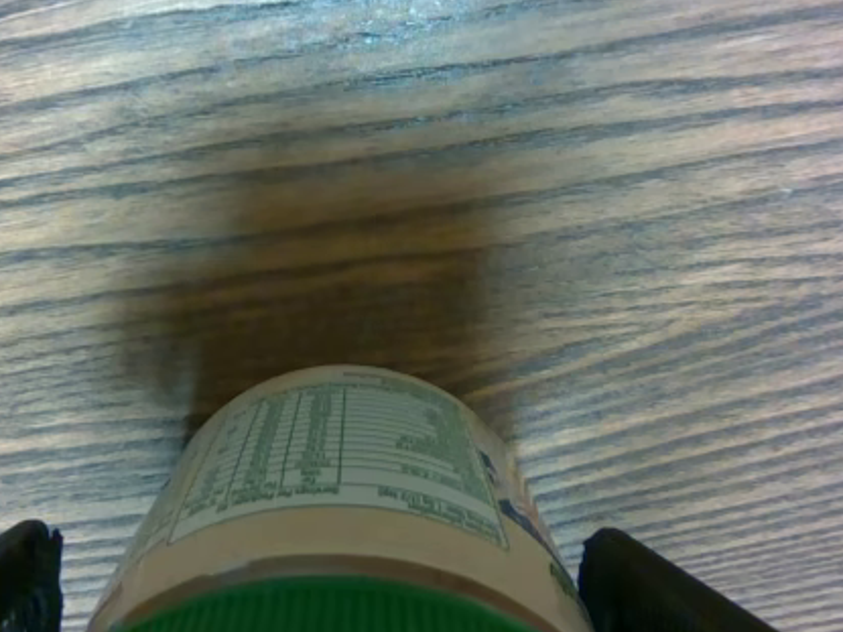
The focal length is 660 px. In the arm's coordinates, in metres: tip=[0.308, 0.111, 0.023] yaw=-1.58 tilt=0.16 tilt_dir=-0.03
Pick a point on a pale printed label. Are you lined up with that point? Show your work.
Pale printed label: pixel (334, 504)
Where the gripper would land: (336, 458)
Error right in the image: about 0.000 m
Error up in the image: about 0.019 m (as if seen from straight overhead; perspective puts the point's pixel below the landing spot)
Image right, in the arm's axes = (cos(yaw), sin(yaw)) = (cos(-1.58), sin(-1.58)) = (-0.009, -1.000)
Image up, in the arm's axes = (-sin(yaw), cos(yaw)) = (1.000, -0.009)
Move = error right * image right + error up * image up = 0.000 * (-0.009, -1.000) + 0.019 * (1.000, -0.009) = (0.019, 0.000) m
New position = tip + move = (0.308, 0.111) + (0.019, 0.000) = (0.327, 0.111) m
Distance to move = sqrt(0.019^2 + 0.000^2) = 0.019 m
Lined up (within 0.02 m)? 0.019 < 0.02, so yes
